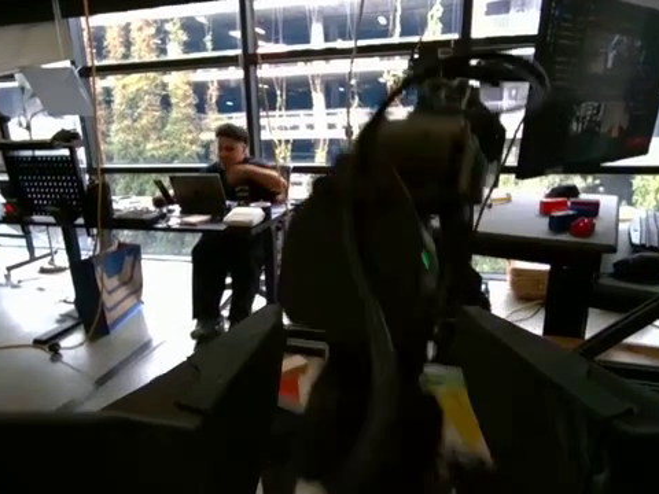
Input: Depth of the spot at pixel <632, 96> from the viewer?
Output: Roughly 105.1 centimeters.
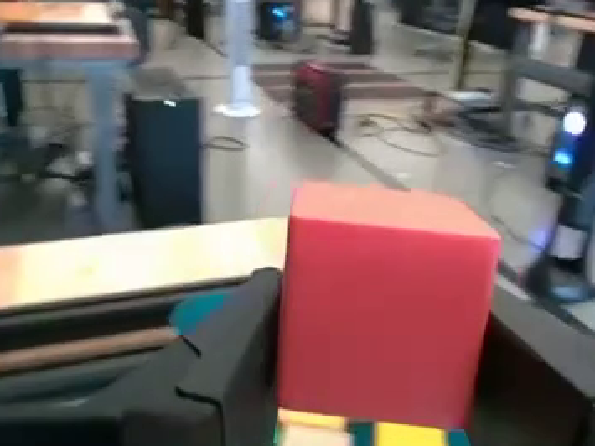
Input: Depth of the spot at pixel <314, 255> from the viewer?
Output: Roughly 8.3 centimeters.
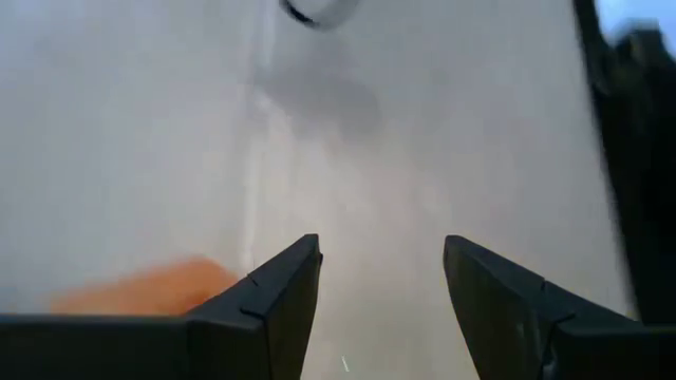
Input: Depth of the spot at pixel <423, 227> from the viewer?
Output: Roughly 30.0 centimeters.
